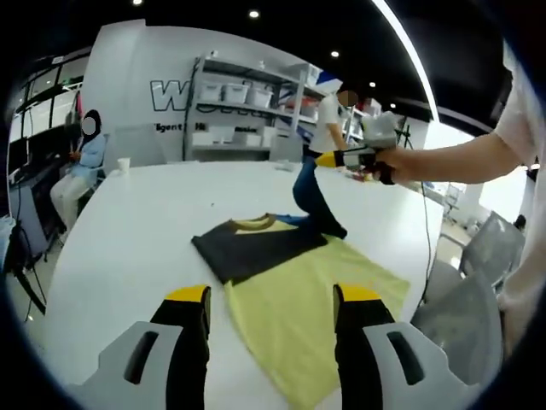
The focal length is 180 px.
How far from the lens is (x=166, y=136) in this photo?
2.088 metres

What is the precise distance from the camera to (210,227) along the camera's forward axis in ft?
1.420

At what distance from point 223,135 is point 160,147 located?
4.077ft

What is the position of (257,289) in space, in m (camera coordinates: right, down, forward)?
(-0.033, 0.146, 0.289)

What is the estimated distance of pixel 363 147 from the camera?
1.117 feet

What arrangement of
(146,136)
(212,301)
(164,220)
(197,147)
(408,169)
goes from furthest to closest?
(197,147), (146,136), (164,220), (408,169), (212,301)

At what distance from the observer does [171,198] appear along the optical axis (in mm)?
535

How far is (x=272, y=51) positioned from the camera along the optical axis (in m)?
2.347

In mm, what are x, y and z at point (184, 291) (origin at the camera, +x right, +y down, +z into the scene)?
(-53, 50, 87)

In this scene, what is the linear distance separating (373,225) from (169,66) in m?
2.895

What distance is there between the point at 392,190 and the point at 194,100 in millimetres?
2142

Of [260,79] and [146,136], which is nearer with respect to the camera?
[146,136]

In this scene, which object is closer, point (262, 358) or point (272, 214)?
point (262, 358)

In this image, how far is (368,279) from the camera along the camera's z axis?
0.340 metres

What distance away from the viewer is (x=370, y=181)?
1.387m

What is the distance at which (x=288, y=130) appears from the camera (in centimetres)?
314.0

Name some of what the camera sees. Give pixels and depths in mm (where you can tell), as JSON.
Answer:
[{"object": "yellow template", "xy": [316, 317], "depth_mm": 249}, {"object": "garment", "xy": [257, 243], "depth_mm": 401}, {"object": "white table", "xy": [129, 231], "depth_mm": 338}, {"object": "seated person", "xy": [81, 166]}]

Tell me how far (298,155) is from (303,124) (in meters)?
1.484
